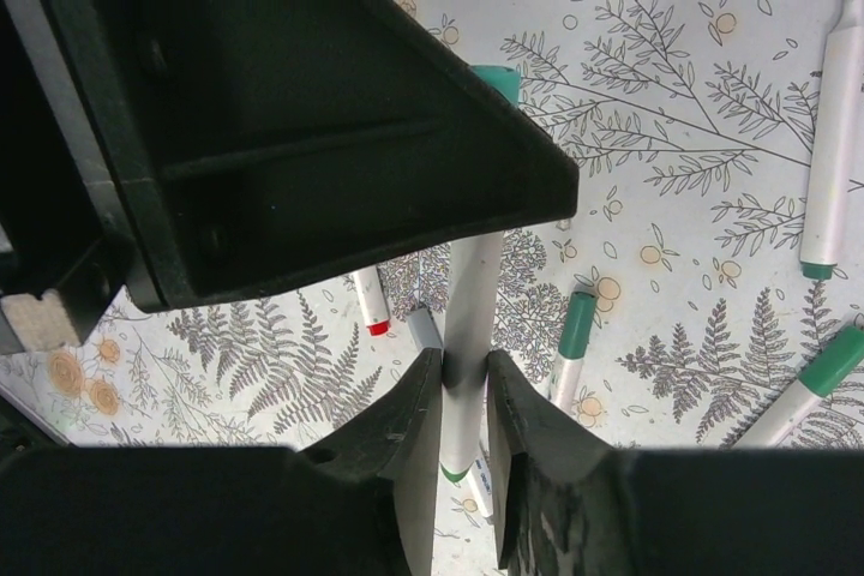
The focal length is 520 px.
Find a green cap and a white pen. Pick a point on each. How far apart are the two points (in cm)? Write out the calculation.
Green cap: pixel (853, 342), depth ≈ 20.7 cm
White pen: pixel (846, 39), depth ≈ 18.8 cm
Gap in the image plane ≈ 11.4 cm
Depth gap = 20.7 − 18.8 = 1.9 cm
Distance = √(gap in the image plane² + depth gap²) = √(11.4² + 1.9²) = 11.6 cm
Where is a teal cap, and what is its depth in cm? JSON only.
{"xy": [499, 77], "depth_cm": 10.9}
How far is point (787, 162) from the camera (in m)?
0.208
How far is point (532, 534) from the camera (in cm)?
6.1
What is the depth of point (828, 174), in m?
0.197
